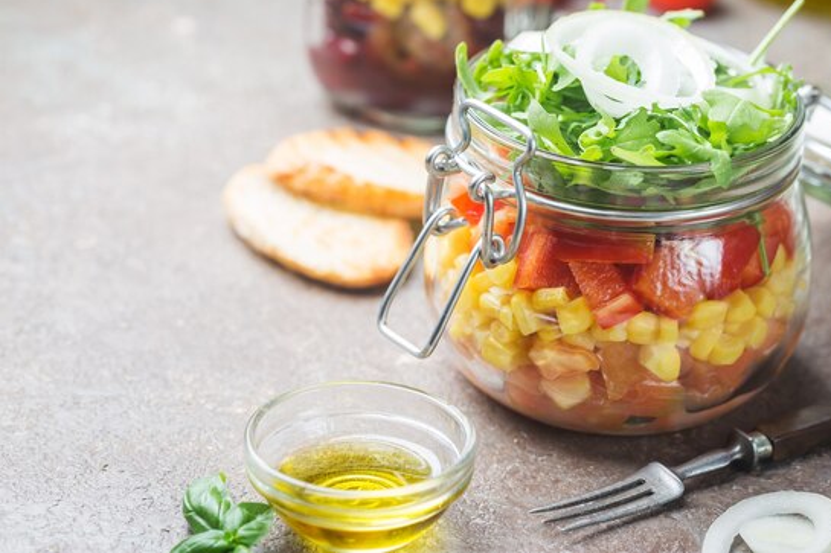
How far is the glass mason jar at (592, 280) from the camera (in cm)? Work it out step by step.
Endpoints: (379, 306), (809, 306)
Actual size ≈ 11.2 cm
Size in pixels = 809 − 379 = 430 px
Focal length ≈ 2730 px
Distance from the camera = focal length × actual size / size in pixels = 2730 × 11.2 / 430 = 71.1 cm
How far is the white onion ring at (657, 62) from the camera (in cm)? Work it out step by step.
Endpoints: (544, 50), (707, 51)
Actual size ≈ 4.3 cm
Size in pixels = √((707 − 544)² + (51 − 50)²) = 163 px
Distance from the camera = focal length × actual size / size in pixels = 2730 × 4.3 / 163 = 72.0 cm
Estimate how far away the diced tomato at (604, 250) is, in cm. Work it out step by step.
Endpoints: (555, 246), (653, 250)
Actual size ≈ 2.5 cm
Size in pixels = √((653 − 555)² + (250 − 246)²) = 98 px
Distance from the camera = focal length × actual size / size in pixels = 2730 × 2.5 / 98 = 69.6 cm
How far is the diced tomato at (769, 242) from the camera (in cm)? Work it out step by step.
Endpoints: (772, 202), (765, 278)
Actual size ≈ 2.0 cm
Size in pixels = √((772 − 765)² + (278 − 202)²) = 76 px
Distance from the camera = focal length × actual size / size in pixels = 2730 × 2.0 / 76 = 71.8 cm
